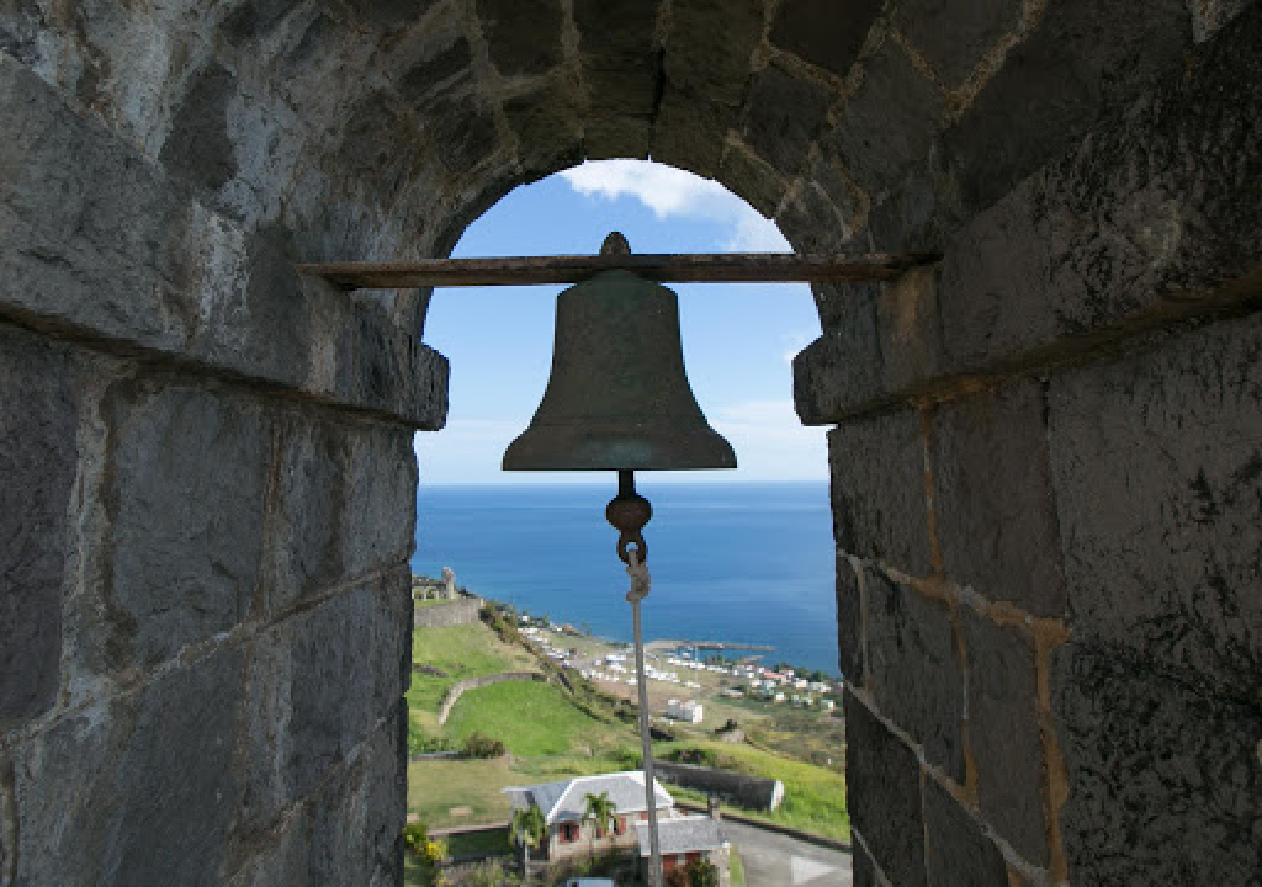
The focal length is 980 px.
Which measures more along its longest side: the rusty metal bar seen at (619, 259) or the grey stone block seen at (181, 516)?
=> It'd be the rusty metal bar.
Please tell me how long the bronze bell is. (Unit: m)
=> Looks like 0.4 metres.
